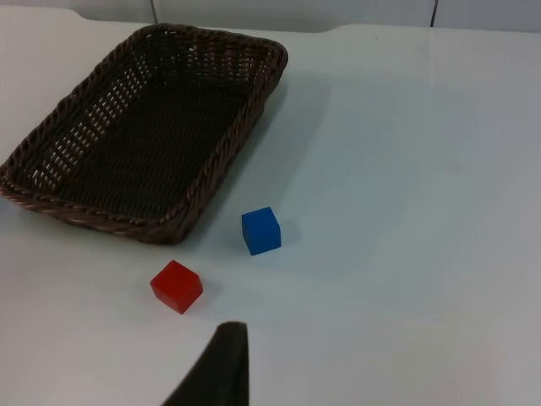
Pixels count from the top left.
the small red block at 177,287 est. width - 0.038 m
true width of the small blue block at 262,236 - 0.034 m
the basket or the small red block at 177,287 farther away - the basket
